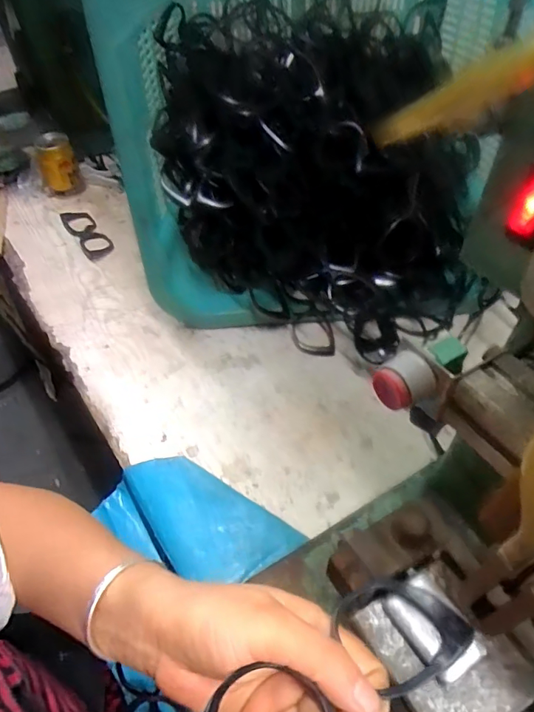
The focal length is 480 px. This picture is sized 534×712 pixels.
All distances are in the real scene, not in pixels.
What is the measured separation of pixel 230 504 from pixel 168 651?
0.857 feet

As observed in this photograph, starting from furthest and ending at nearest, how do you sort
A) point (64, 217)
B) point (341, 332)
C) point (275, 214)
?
1. point (64, 217)
2. point (341, 332)
3. point (275, 214)

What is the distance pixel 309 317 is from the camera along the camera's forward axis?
0.706 meters

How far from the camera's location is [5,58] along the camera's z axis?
4.386ft

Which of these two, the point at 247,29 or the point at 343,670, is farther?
the point at 247,29

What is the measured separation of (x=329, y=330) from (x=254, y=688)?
1.711ft

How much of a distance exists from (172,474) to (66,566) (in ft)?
0.760

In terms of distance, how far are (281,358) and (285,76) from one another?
408mm

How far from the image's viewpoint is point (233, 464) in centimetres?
55.0

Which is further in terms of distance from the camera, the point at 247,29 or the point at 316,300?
the point at 247,29

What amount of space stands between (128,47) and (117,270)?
0.355 m

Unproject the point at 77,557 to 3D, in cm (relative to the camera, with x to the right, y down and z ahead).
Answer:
(-12.5, 13.3, 29.6)

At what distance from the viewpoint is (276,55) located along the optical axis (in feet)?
2.535

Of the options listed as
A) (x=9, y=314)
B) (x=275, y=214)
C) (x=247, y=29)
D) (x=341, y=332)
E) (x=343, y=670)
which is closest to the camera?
(x=343, y=670)

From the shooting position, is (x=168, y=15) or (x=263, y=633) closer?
(x=263, y=633)

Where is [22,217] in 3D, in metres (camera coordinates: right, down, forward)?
(-0.461, -0.257, 0.897)

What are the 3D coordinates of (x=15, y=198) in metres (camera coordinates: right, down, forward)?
(-0.489, -0.300, 0.925)

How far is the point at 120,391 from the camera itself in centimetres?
62.9

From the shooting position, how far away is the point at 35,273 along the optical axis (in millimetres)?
798

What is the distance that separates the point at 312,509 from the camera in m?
0.516

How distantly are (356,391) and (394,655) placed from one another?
15.89 inches

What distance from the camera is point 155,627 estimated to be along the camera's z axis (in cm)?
23.5

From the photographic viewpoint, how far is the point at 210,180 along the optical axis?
64.4 centimetres
